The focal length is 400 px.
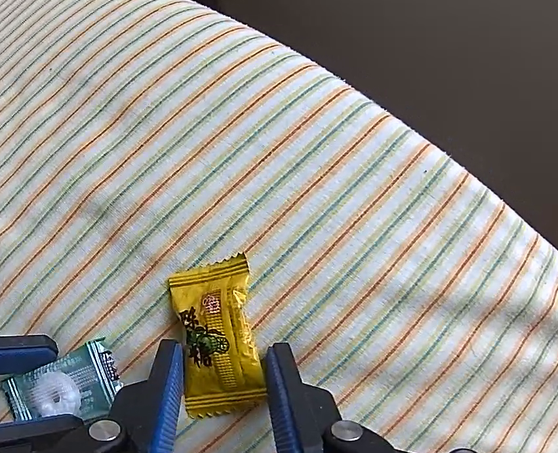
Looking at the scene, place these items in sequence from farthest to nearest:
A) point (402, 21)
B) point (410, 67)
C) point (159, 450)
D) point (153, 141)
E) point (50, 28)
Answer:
point (410, 67), point (402, 21), point (50, 28), point (153, 141), point (159, 450)

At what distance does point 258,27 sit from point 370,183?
815mm

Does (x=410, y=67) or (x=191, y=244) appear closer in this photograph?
(x=191, y=244)

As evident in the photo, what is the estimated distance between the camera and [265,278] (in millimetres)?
131

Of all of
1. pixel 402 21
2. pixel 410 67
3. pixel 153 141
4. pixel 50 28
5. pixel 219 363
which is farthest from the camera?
pixel 410 67

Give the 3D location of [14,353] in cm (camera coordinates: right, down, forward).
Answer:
(-8.4, 4.0, 10.6)

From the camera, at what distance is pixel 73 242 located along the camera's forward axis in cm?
13.4

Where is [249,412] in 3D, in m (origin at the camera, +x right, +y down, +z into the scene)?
(-0.008, 0.058, 0.117)

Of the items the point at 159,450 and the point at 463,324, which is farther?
the point at 463,324

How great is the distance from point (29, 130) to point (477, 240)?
18.7cm

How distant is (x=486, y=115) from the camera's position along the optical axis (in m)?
0.59

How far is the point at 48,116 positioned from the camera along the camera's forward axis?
0.15m

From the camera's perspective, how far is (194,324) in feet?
0.40

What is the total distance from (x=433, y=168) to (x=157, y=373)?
0.12 meters

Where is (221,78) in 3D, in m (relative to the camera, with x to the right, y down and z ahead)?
(-0.022, -0.060, 0.155)

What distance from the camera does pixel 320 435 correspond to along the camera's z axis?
0.256 ft

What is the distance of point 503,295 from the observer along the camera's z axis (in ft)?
0.42

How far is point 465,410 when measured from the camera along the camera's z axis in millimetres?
117

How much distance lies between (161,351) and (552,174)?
2.271 ft

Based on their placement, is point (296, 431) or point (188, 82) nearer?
point (296, 431)

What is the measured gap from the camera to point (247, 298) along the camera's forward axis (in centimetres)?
12.9

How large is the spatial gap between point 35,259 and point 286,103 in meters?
0.11

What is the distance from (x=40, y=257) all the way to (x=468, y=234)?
6.23 inches
